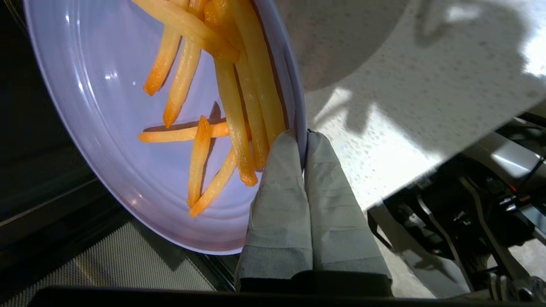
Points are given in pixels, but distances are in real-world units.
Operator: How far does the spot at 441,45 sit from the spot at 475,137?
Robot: 65 mm.
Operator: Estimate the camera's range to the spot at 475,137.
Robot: 180 mm.
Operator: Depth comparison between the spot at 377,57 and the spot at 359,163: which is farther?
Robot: The spot at 359,163.
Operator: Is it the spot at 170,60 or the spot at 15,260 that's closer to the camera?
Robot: The spot at 170,60.
